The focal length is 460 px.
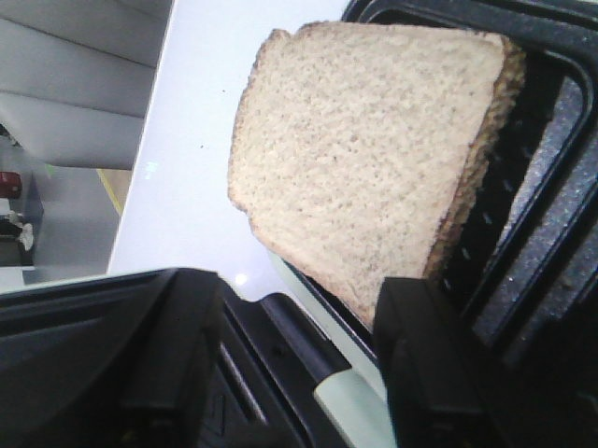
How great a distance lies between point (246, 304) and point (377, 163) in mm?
90

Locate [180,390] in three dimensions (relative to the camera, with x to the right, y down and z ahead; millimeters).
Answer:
(-20, 32, 78)

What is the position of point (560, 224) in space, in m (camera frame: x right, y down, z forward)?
(0.074, 0.006, 0.132)

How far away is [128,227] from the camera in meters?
0.56

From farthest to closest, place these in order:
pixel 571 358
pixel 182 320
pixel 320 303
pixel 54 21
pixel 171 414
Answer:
pixel 54 21 → pixel 320 303 → pixel 571 358 → pixel 182 320 → pixel 171 414

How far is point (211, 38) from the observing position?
431 millimetres

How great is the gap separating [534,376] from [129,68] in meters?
1.09

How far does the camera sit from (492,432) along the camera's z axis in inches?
2.68

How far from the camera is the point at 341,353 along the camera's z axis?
0.19 m

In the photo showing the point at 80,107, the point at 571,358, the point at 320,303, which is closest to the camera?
the point at 571,358

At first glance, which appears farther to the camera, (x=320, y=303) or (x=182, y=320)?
(x=320, y=303)

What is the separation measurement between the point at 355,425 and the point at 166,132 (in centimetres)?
40.4

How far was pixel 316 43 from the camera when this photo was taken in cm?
19.2

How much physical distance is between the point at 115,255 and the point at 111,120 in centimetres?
57.3

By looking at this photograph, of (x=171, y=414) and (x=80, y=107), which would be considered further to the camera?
(x=80, y=107)

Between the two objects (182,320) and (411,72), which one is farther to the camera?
(411,72)

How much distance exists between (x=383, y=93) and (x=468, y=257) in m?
0.06

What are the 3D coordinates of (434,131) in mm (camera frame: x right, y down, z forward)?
(43, -23, 147)

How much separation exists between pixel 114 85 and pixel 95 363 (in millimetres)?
1097

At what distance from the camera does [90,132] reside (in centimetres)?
102.4

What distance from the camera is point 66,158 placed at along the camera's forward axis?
38.92 inches

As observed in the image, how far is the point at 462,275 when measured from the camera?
15.4 centimetres

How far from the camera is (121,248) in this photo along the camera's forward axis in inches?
22.60
